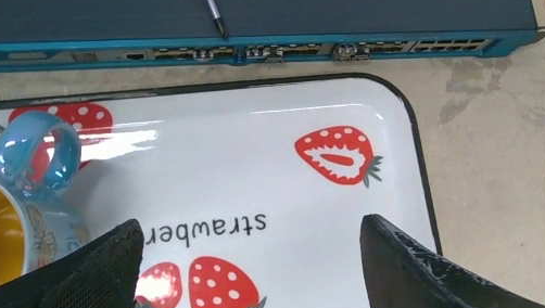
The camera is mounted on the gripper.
Question: Which of the strawberry tray at (299,207) and point (92,302) is at the greater distance from the camera?
Answer: strawberry tray at (299,207)

Question: Tell which is farther away: point (175,133) or point (38,183).
Answer: point (175,133)

Question: Calculate the distance from the strawberry tray at (299,207) to point (38,183). Measure in centimetres.
Answer: 17.4

Question: Point (187,212) — depth? Measure in centimetres.
Answer: 33.6

Question: Report the point-to-point distance between point (175,133) and point (219,150). Measure in centimetres.
Answer: 3.5

Question: dist point (441,81) to point (187,212)? Measure in centimetres.
Answer: 23.1

Question: Need depth of point (219,150) from the camera. Measure in centimetres.
Answer: 34.7

